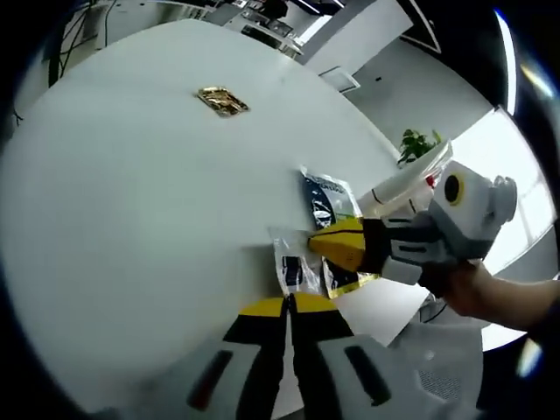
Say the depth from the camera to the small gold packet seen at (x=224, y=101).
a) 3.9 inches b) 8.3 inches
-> b
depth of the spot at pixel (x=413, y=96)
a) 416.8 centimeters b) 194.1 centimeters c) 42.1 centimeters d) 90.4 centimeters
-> b
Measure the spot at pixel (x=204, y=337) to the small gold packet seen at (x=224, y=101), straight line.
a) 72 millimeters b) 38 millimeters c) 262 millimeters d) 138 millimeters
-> c
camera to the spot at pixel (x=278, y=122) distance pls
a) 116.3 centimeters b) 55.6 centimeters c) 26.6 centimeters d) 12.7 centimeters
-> c
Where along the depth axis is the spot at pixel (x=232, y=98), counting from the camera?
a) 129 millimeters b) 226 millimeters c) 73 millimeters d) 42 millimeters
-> b
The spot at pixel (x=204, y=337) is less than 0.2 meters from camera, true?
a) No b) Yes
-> b
